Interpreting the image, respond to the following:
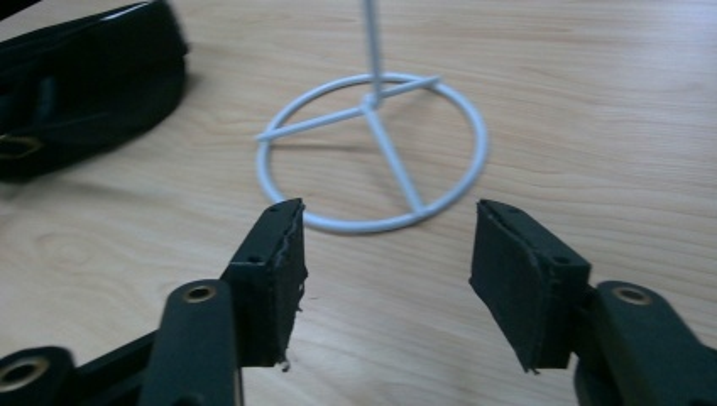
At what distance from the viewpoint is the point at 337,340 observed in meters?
0.148

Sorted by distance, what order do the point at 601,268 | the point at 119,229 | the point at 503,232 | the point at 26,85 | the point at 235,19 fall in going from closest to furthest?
the point at 503,232 < the point at 601,268 < the point at 119,229 < the point at 26,85 < the point at 235,19

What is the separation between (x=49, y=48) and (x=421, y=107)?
23.5 cm

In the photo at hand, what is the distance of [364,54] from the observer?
0.290m

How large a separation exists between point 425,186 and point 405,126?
52 millimetres

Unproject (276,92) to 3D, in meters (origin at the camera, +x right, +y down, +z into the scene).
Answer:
(-0.061, -0.082, 0.273)

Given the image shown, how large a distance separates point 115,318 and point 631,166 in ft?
0.855

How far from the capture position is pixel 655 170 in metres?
0.180

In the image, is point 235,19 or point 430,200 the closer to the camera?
point 430,200

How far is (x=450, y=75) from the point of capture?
256mm

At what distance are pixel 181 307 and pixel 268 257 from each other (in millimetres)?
17

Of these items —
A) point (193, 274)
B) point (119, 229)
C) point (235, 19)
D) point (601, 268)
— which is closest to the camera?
point (601, 268)

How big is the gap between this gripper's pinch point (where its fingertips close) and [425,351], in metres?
0.060

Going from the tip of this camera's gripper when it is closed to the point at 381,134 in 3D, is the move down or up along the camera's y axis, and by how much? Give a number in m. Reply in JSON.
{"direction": "up", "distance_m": 0.045}

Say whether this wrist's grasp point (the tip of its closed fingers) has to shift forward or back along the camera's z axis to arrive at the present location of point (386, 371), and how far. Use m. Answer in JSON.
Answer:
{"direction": "forward", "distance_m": 0.026}

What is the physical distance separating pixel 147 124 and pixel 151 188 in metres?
0.067

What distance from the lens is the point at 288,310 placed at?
0.262 feet

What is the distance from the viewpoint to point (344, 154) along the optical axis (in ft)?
0.719

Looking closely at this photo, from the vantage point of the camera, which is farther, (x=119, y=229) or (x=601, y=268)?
(x=119, y=229)

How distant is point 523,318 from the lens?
0.252ft

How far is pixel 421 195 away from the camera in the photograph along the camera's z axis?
0.623 feet

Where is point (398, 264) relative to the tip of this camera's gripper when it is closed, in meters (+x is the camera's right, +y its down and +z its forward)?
(0.009, 0.022, 0.054)

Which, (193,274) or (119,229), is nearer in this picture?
(193,274)

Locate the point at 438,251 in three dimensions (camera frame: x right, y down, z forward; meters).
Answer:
(0.037, 0.022, 0.168)

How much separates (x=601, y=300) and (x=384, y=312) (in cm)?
9.8

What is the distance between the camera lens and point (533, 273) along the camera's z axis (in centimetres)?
7.2

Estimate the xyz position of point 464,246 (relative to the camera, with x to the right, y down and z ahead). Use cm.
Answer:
(4.9, 2.0, 16.8)
